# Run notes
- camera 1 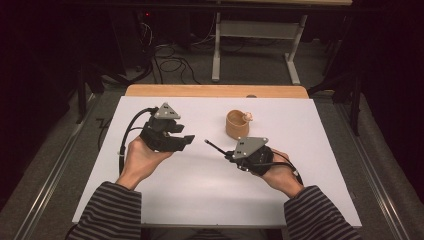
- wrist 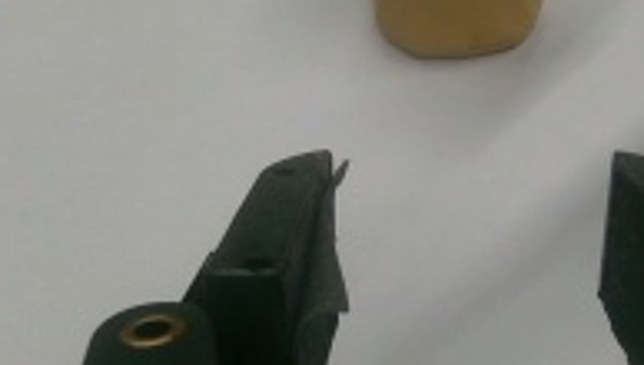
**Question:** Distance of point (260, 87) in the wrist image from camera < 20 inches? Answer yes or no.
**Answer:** yes

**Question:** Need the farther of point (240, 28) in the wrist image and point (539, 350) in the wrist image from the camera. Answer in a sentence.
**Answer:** Between point (539, 350) in the wrist image and point (240, 28) in the wrist image, the one that lies farther from the camera is point (240, 28) in the wrist image.

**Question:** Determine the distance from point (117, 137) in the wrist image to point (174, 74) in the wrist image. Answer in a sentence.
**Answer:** The real-world distance between point (117, 137) in the wrist image and point (174, 74) in the wrist image is approximately 1.6 inches.

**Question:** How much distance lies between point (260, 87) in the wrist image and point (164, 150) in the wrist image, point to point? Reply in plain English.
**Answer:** Straight-line distance, point (260, 87) in the wrist image to point (164, 150) in the wrist image: 2.1 inches.

